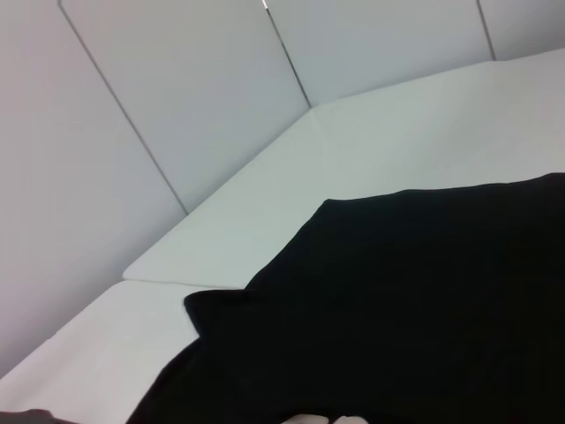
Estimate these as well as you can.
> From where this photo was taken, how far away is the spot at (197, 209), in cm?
94.9
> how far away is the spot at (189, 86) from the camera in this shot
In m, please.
0.976
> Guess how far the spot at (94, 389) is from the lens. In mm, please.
586
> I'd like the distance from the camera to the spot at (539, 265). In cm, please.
42.8
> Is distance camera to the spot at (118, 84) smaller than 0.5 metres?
No.
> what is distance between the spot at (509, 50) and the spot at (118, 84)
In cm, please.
64.4
